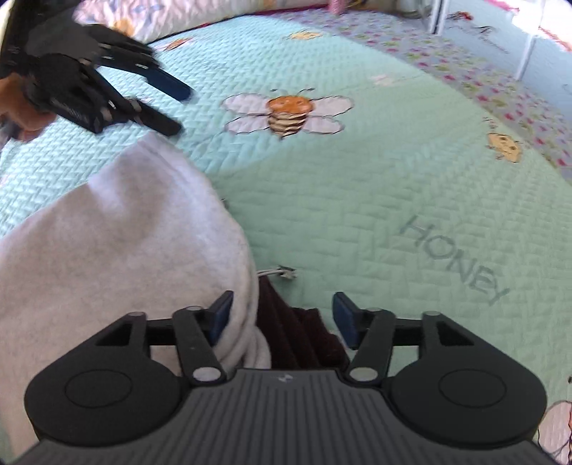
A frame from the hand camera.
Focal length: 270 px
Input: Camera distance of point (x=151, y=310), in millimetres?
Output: About 132 millimetres.
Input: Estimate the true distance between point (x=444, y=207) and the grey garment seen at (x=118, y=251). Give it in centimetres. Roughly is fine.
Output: About 30 centimetres.
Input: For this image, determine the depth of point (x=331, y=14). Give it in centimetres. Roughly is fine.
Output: About 85 centimetres.
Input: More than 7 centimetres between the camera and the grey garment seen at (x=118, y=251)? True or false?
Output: True.
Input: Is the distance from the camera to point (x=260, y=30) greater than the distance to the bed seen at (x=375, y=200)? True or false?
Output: True.
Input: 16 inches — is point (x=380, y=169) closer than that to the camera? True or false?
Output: True.
